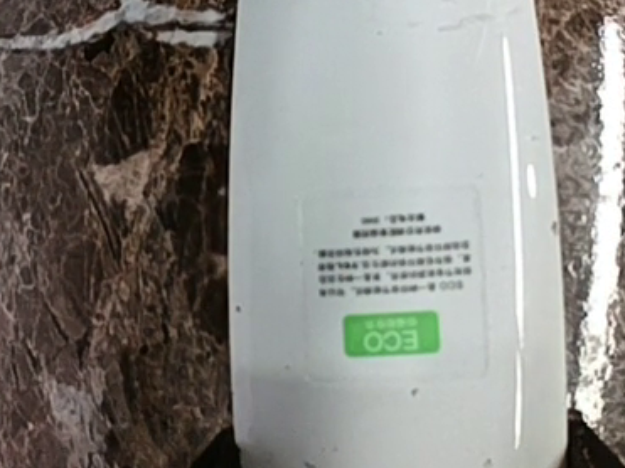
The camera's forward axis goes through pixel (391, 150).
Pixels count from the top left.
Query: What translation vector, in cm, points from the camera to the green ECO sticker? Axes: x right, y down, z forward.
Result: (-0.3, 2.8, 8.6)
